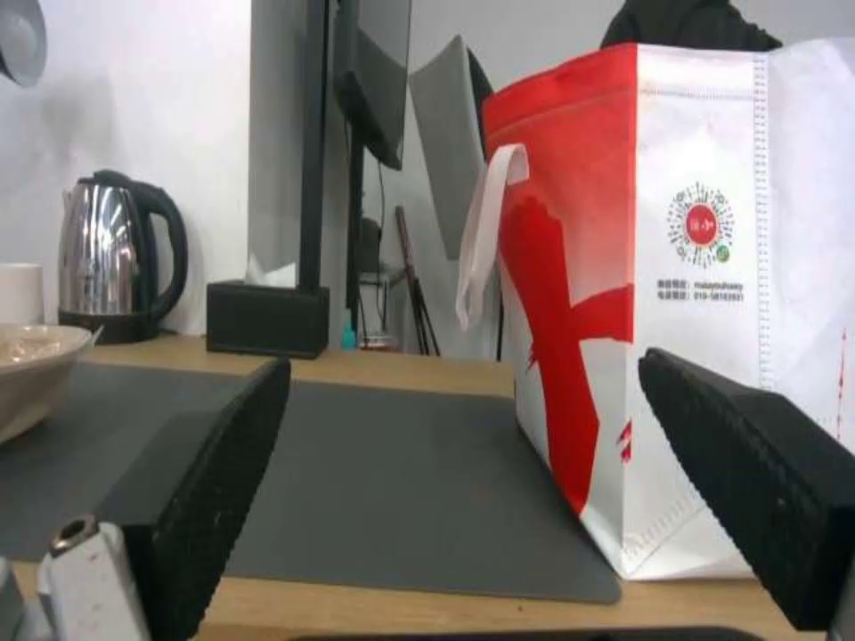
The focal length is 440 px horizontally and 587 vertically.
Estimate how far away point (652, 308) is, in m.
0.299
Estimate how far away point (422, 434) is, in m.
0.527
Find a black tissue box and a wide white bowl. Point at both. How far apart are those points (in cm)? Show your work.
Black tissue box: at (272, 321), depth ~ 79.3 cm
Wide white bowl: at (40, 385), depth ~ 38.8 cm
Difference across the image ~ 7.6 cm
Depth difference = 79.3 - 38.8 = 40.5 cm
Total distance = sqrt(difference across the image**2 + depth difference**2) = sqrt(7.6**2 + 40.5**2) = 41.2 cm
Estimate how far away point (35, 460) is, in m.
0.391
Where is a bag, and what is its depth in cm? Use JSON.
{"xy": [663, 198], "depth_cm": 29.9}
